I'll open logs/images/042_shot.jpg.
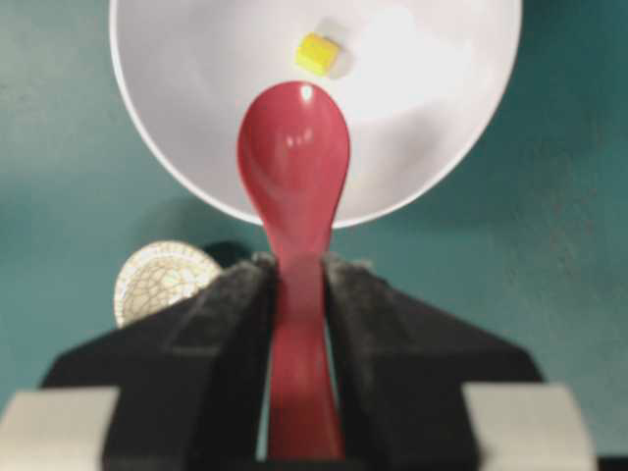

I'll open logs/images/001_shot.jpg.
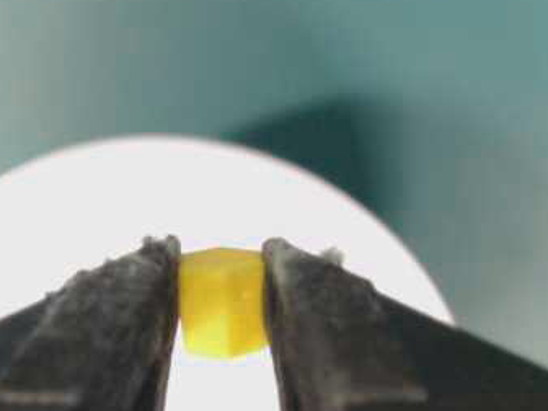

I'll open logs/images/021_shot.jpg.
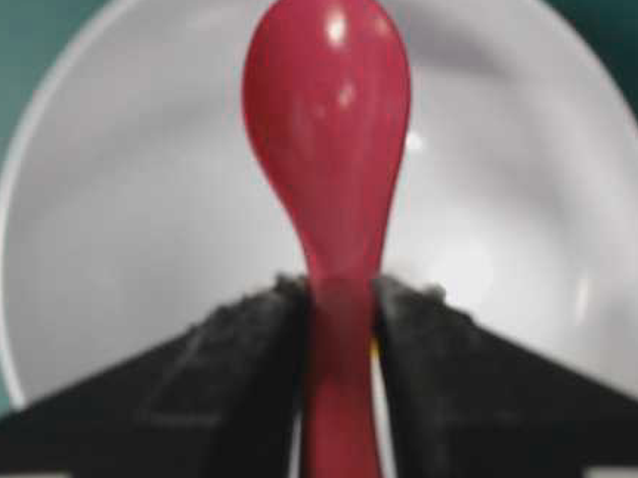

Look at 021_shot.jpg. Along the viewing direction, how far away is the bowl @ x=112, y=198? 27.0 centimetres.
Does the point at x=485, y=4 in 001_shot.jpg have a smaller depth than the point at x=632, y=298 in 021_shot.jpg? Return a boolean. False
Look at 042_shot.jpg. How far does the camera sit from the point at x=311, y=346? 14.9 centimetres.
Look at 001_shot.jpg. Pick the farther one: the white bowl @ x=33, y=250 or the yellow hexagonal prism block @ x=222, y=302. The white bowl.
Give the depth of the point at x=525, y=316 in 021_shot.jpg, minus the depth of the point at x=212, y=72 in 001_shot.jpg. -7.3 centimetres.
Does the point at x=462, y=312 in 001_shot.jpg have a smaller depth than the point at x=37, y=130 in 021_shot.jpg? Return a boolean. False
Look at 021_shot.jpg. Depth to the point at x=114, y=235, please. 27.2 centimetres.
